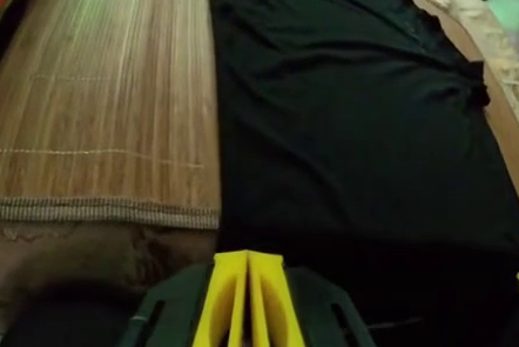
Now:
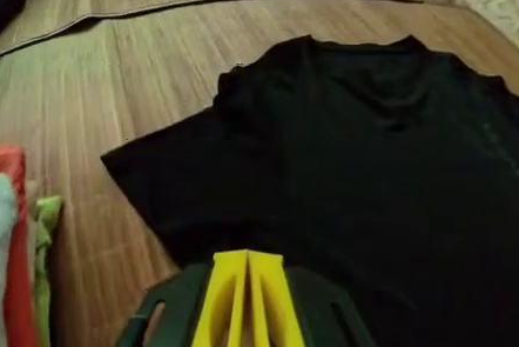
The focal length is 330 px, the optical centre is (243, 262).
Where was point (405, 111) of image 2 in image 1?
[368, 13]
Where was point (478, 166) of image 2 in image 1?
[412, 67]
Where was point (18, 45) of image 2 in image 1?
out of view
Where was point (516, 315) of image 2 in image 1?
[417, 150]
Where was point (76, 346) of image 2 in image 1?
out of view
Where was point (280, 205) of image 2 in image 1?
out of view
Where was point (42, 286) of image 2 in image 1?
out of view
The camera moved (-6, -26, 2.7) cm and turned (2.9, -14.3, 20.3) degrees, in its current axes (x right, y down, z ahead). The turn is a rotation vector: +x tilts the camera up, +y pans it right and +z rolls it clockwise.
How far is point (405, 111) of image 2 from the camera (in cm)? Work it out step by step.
Same point in image 1: (368, 13)
Lens distortion: too large to triangulate
Estimated depth: about 39.4 cm
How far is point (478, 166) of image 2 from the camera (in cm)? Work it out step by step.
Same point in image 1: (412, 67)
Lens distortion: too large to triangulate
Estimated depth: about 36.5 cm
